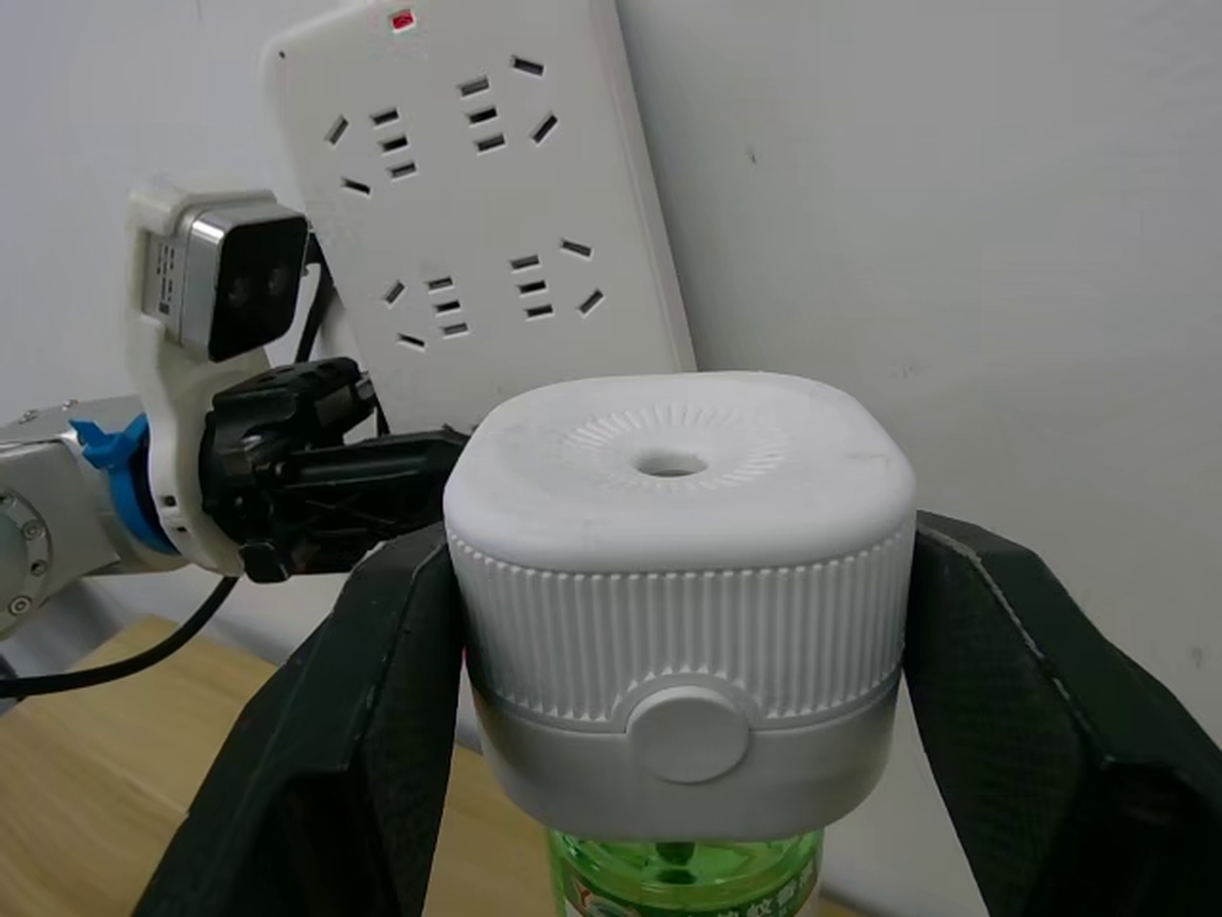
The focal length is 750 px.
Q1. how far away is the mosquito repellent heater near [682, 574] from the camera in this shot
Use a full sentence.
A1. The distance between the lens and the mosquito repellent heater near [682, 574] is 2.9in.

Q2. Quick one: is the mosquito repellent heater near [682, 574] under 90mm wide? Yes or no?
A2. yes

